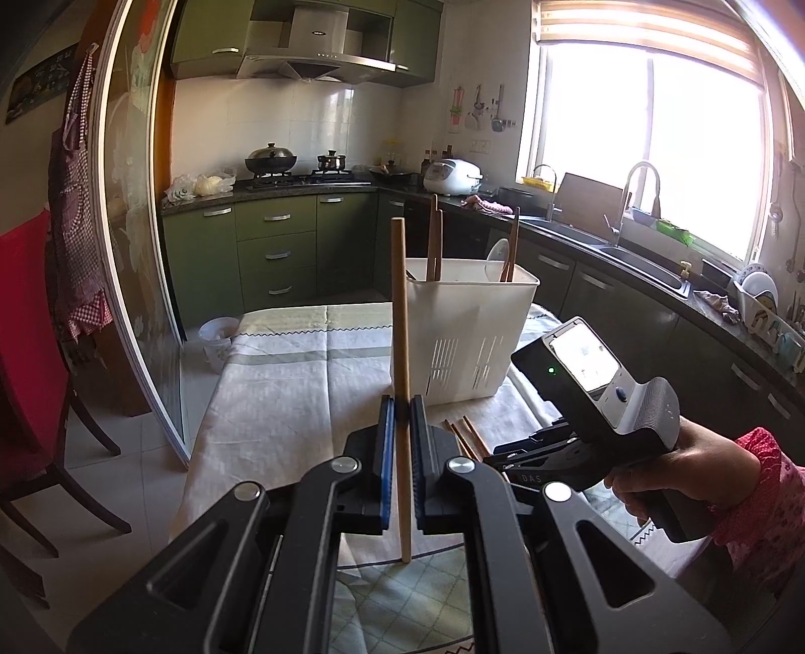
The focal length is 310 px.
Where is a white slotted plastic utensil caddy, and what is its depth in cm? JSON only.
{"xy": [465, 321], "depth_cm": 29.3}
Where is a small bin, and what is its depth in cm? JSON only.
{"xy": [216, 334], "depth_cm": 139.4}
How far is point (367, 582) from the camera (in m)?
0.175
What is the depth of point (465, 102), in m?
1.643
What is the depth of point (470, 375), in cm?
33.9
